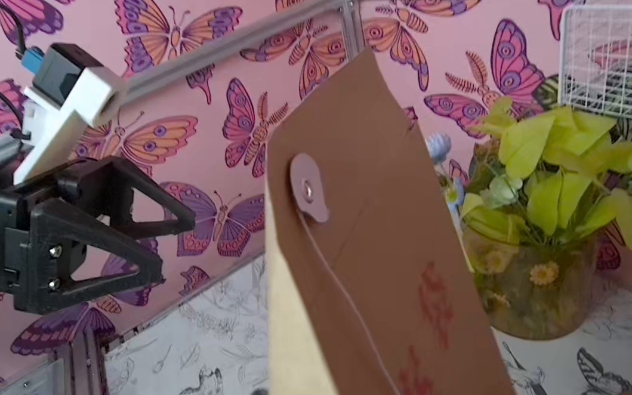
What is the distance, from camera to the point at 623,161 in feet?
1.409

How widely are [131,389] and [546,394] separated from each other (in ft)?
1.986

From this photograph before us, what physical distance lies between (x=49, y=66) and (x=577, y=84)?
60.0cm

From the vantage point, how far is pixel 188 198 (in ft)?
2.629

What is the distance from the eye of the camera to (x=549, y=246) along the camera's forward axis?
51.5 centimetres

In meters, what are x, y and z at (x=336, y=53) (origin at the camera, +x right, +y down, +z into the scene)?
(0.039, -0.293, 0.875)

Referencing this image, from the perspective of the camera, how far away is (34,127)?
24.3 cm

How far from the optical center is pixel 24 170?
0.239 meters

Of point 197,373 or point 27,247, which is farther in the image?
point 197,373

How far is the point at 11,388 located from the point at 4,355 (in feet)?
0.193

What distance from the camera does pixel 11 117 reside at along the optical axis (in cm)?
58.7

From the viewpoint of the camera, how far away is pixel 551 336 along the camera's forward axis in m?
0.568

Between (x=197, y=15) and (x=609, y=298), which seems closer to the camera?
(x=609, y=298)

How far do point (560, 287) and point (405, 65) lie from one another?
458mm

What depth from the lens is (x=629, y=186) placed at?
0.424 meters

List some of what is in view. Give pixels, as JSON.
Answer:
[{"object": "bag", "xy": [391, 329]}]

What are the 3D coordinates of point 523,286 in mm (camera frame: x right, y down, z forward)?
(253, 101, 535)

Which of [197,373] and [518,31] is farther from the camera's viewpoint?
[197,373]
